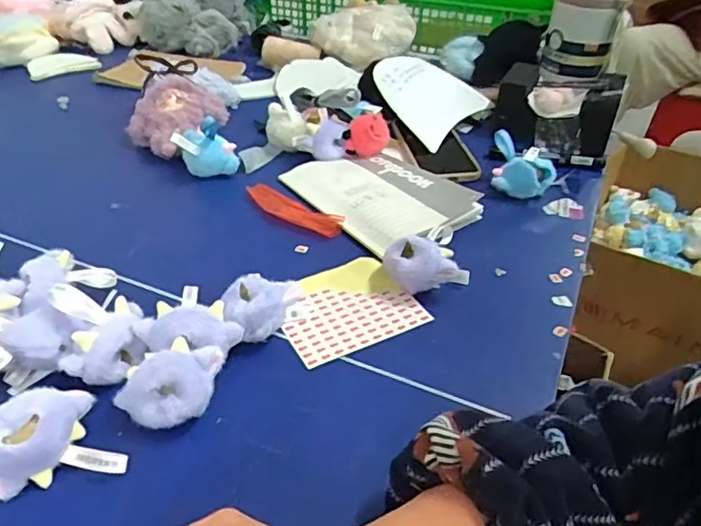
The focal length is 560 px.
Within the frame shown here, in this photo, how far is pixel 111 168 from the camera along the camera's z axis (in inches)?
28.30

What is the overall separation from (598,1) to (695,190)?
69.6cm

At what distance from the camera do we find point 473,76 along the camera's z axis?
0.929 meters

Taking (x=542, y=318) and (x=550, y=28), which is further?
(x=550, y=28)

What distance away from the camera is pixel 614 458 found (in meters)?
0.308

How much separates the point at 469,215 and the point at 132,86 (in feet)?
1.938

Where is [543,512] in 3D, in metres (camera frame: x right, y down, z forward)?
(0.096, 0.124, 0.278)

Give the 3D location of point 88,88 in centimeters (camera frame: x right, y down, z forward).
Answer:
(-41.2, -27.4, 87.9)

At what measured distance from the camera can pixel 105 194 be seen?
703mm

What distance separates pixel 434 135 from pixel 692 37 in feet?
3.270

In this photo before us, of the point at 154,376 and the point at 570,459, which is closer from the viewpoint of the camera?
the point at 570,459

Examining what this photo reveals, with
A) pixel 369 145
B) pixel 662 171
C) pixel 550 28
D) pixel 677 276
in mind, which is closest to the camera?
pixel 369 145

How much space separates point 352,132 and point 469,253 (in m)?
0.236

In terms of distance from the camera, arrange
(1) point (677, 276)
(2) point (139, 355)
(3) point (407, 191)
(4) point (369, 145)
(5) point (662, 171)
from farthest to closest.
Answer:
(5) point (662, 171), (1) point (677, 276), (4) point (369, 145), (3) point (407, 191), (2) point (139, 355)

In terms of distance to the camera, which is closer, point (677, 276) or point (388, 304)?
point (388, 304)

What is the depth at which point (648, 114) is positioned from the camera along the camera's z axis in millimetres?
1600

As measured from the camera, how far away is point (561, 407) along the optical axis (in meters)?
0.360

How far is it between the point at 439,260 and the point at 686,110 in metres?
1.322

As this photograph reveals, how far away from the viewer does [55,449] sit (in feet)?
1.169

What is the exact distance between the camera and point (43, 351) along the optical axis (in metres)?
0.408

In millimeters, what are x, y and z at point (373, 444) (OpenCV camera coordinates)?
(16, 126, 387)

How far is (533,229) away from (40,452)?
493 mm

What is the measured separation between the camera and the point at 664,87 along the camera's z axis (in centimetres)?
145.8
